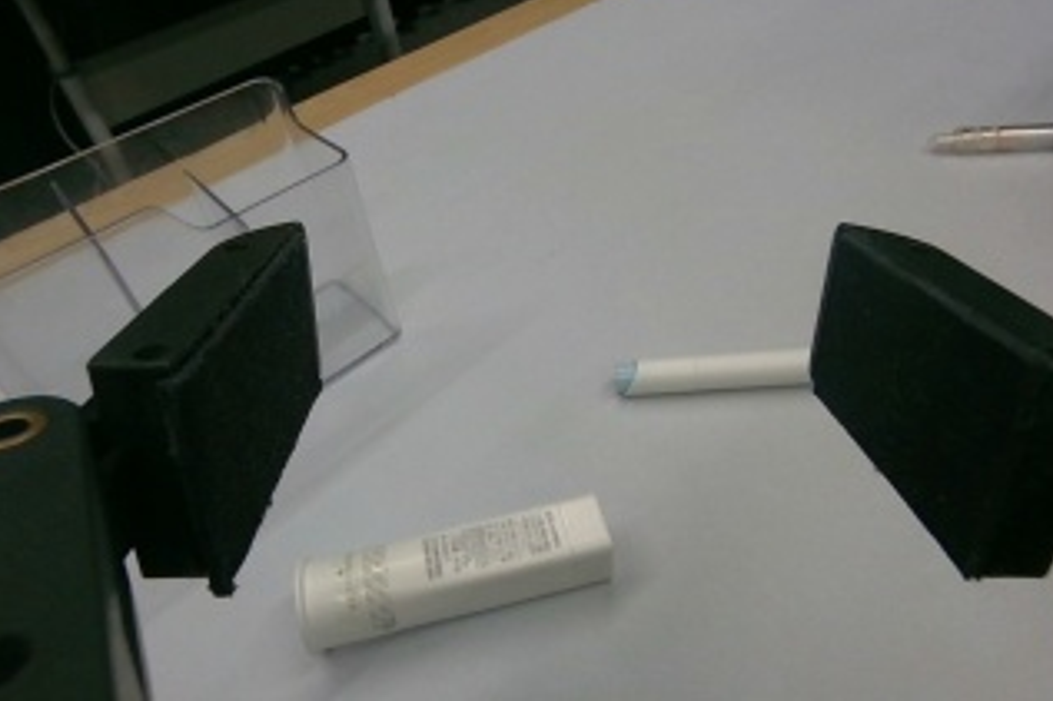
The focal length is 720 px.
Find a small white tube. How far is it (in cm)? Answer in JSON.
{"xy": [377, 593], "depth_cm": 19.6}
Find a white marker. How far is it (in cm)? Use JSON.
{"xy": [752, 370], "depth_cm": 25.3}
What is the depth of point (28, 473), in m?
0.063
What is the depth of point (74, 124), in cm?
154.7
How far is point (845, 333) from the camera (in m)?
0.102
